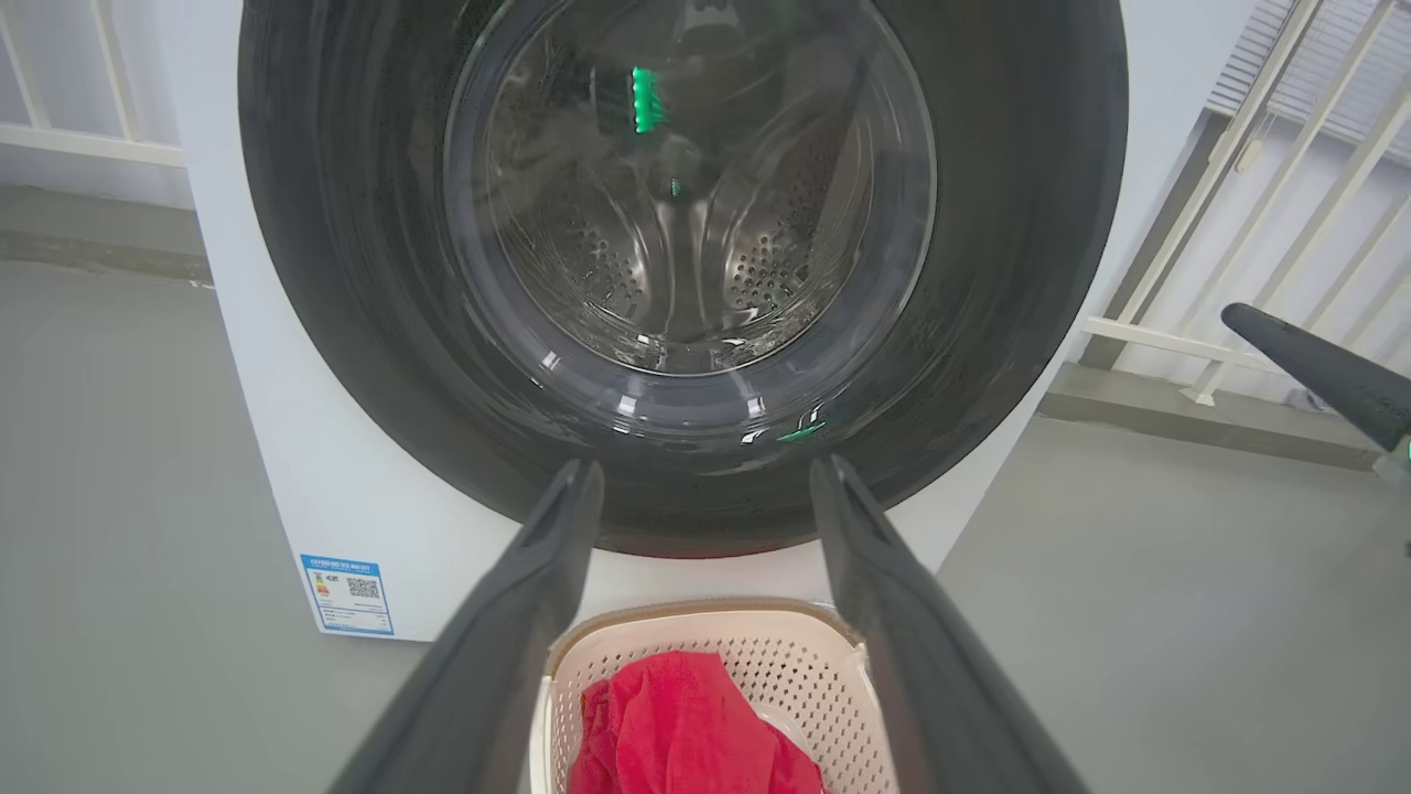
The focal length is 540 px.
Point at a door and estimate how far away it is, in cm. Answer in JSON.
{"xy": [993, 277], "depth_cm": 32.3}
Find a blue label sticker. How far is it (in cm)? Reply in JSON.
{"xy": [348, 594], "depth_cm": 48.5}
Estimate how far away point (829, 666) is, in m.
0.51
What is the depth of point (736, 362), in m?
0.41
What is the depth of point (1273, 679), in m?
0.72
